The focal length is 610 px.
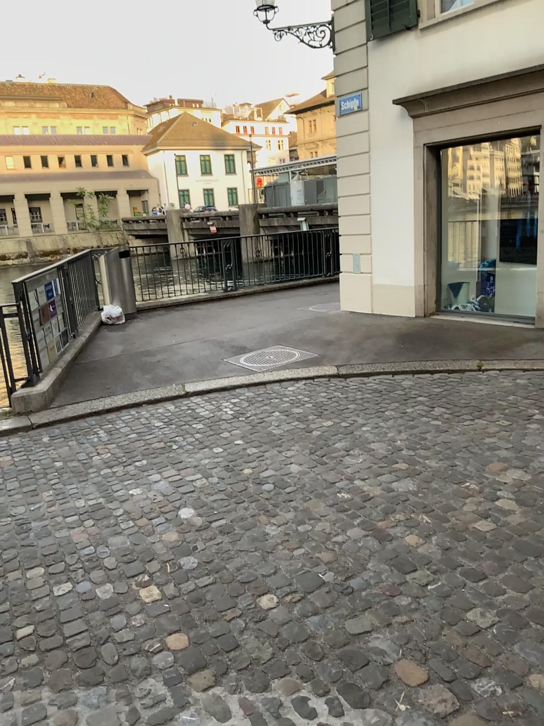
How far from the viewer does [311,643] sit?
87.2 inches

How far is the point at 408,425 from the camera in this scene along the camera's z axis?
4.38 metres

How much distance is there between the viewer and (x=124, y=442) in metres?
4.71

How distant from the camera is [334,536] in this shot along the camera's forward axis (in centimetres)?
295

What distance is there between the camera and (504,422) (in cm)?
422

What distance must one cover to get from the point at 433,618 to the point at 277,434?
91.2 inches

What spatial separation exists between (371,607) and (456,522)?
2.56 feet

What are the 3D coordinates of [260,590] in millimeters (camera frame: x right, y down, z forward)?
(-53, 971, 2570)

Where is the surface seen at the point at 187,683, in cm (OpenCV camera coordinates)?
(-30, 112, 210)

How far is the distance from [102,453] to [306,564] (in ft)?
7.48

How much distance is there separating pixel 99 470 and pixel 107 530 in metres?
0.96

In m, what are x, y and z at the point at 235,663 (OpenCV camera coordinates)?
(-0.14, 1.08, 2.16)

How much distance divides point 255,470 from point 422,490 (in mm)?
1079

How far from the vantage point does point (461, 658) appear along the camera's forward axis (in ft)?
6.78

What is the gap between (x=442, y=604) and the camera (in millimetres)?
2355

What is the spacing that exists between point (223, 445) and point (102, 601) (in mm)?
1869

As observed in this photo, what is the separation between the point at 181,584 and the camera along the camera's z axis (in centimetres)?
269

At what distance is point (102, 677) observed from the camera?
216 cm
